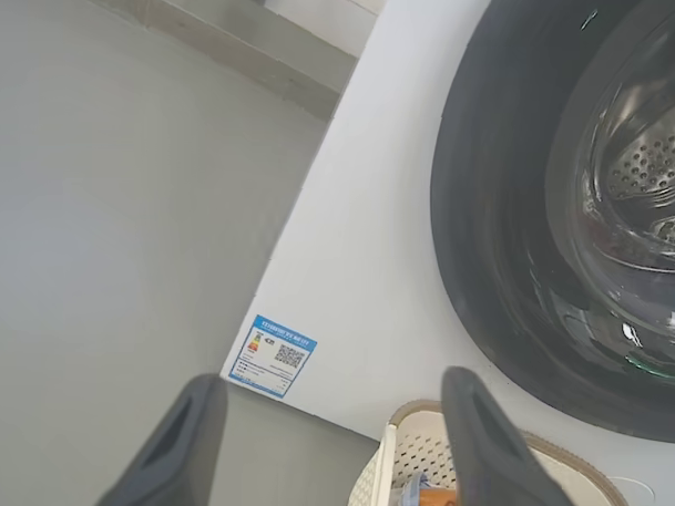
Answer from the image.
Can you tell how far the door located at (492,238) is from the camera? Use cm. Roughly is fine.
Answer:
39 cm
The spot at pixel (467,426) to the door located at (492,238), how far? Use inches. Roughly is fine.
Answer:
13 in
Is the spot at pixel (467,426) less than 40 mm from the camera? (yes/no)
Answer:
no
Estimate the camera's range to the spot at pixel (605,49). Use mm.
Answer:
329 mm
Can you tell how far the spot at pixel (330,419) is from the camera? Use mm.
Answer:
589 mm
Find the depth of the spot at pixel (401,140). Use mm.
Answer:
395 mm
